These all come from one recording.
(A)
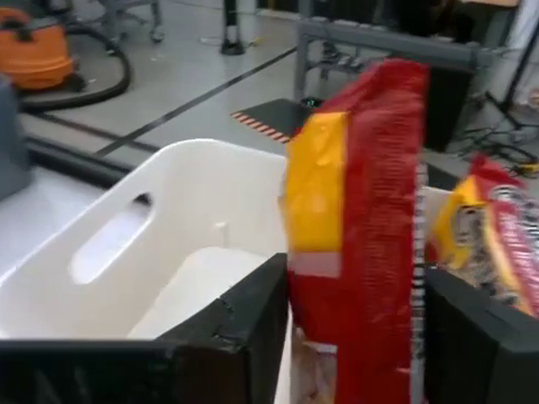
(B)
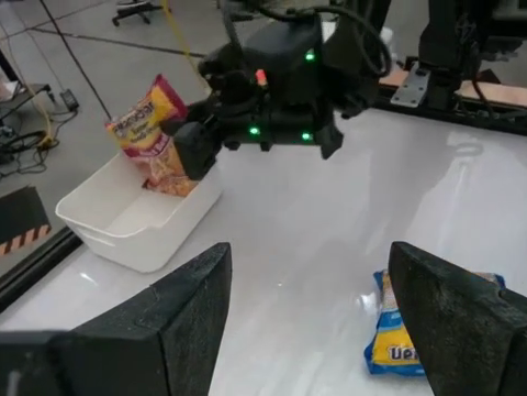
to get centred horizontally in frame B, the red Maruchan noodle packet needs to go right.
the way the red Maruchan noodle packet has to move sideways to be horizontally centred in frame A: left.
